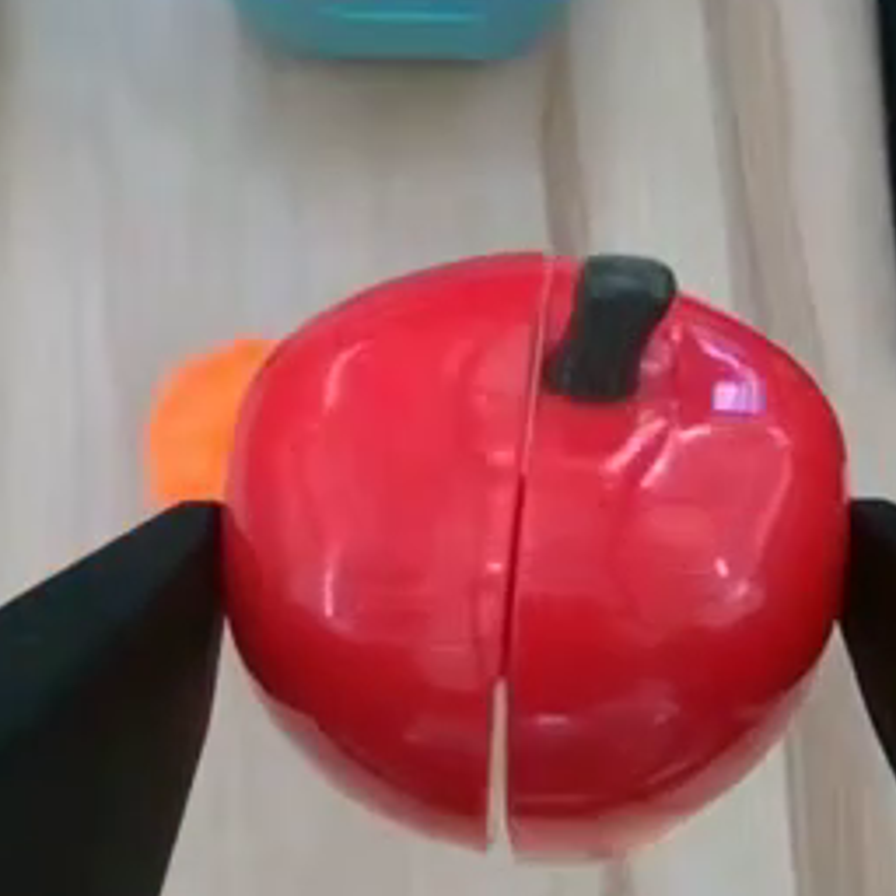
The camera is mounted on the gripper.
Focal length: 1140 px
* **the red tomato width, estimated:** 5 cm
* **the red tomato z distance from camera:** 9 cm
